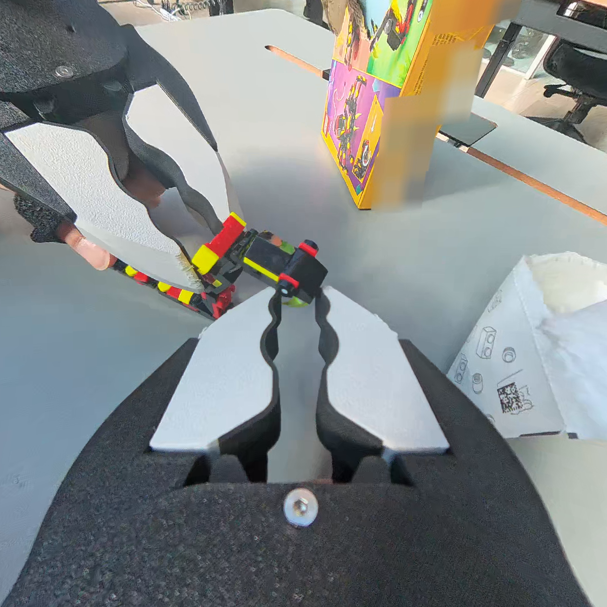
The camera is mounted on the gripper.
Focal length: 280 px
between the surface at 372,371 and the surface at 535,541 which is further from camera surface at 372,371
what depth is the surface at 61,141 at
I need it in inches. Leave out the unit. 4.6
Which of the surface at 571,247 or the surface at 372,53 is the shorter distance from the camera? surface at 372,53
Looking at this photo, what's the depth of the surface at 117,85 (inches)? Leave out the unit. 5.2
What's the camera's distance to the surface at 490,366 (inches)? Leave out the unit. 5.4
